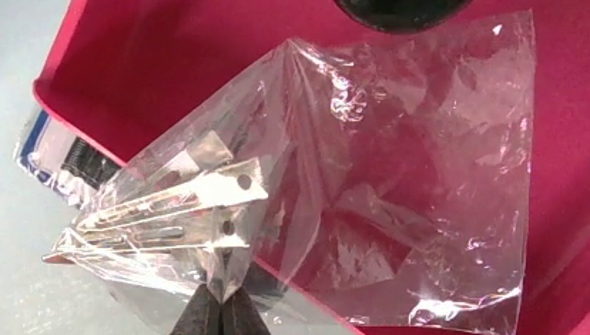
Depth reading at the spot at pixel (177, 71)? Say it as you would aloud. Answer: Eight inches.
Can you measure the spot at pixel (61, 59) to the spot at pixel (228, 161)? Say it as you would aloud. Answer: Four inches.
How much distance lies between the spot at pixel (6, 93) and the spot at pixel (177, 71), point to point? Say it as you would aloud. Answer: Six inches.
How far back from the lens is the spot at pixel (288, 6)? Say it as you would aloud. Answer: Eight inches.
The spot at pixel (228, 161) and the spot at pixel (6, 93): which of them is farther from the lens? Answer: The spot at pixel (6, 93).
